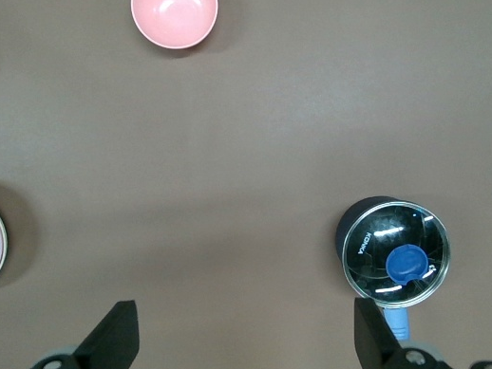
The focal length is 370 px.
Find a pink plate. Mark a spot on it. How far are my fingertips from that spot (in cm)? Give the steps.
Where the fingertips would meet: at (247, 305), depth ≈ 16.4 cm
Pink plate: at (175, 0), depth ≈ 61.4 cm
Ahead = object depth - fingertip depth = 61.4 - 16.4 = 45.0 cm
Right of the fingertips ≈ -15.0 cm
Down from the fingertips ≈ -34.9 cm
Total distance = sqrt(ahead^2 + right^2 + down^2) = sqrt(45.0^2 + (-15.0)^2 + (-34.9)^2) = 58.9 cm
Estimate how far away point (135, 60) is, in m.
0.632
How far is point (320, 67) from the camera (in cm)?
63.5
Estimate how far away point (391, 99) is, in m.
0.641
